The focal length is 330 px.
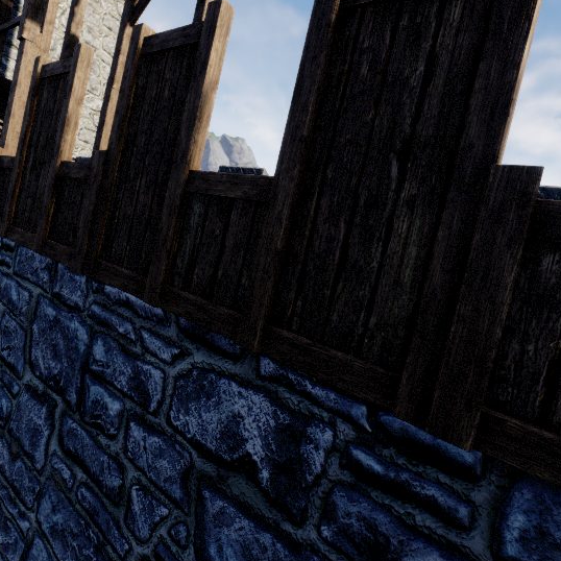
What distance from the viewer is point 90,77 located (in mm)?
14103

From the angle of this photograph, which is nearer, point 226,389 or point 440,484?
point 440,484

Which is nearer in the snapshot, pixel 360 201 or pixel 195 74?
pixel 360 201

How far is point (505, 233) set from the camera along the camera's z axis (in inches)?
49.2

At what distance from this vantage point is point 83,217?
3.02 meters

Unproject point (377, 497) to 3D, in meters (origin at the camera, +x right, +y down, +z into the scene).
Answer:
(0.46, 1.00, 1.58)

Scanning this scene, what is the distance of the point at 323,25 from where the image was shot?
70.3 inches

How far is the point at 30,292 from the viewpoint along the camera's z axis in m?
3.78

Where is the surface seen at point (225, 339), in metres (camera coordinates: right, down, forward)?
(-0.34, 0.37, 2.16)

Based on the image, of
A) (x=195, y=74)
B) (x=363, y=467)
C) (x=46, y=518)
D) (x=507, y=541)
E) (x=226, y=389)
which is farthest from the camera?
(x=46, y=518)

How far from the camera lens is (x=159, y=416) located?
8.07 feet

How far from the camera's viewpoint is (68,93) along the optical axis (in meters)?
3.44

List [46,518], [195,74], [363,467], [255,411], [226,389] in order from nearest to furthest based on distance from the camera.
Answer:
1. [363,467]
2. [255,411]
3. [226,389]
4. [195,74]
5. [46,518]

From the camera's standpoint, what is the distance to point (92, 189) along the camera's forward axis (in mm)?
2979

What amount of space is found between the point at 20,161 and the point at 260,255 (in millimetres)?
3878

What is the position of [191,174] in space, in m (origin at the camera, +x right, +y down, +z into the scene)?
(-0.62, -0.75, 2.34)

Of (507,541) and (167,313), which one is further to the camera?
(167,313)

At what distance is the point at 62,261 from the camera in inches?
130

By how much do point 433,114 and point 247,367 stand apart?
1667 millimetres

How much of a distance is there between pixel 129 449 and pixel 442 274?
2556 millimetres

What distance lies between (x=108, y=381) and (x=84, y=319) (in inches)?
26.0

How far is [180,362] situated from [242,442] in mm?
699

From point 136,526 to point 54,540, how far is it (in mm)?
1250
